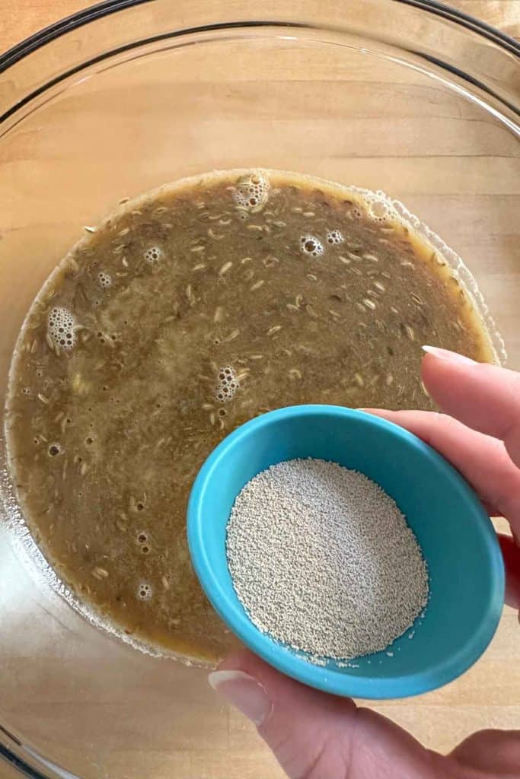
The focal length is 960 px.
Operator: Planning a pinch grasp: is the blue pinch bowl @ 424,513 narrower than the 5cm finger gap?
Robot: no
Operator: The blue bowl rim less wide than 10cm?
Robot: yes
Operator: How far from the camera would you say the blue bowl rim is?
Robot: 20.0cm or so.
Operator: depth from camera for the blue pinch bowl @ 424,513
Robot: Depth: 22.5cm.
